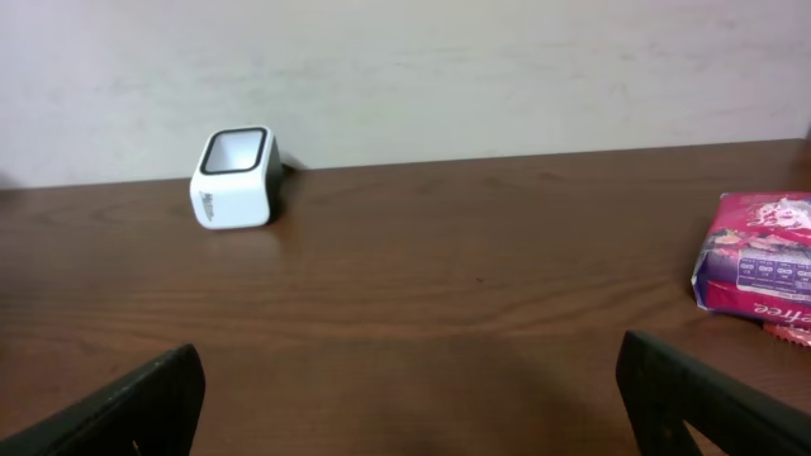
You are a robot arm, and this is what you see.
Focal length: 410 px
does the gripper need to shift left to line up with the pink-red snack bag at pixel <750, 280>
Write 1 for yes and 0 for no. 0
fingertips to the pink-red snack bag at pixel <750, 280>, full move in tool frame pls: right by 250 mm, then down by 86 mm, then forward by 181 mm
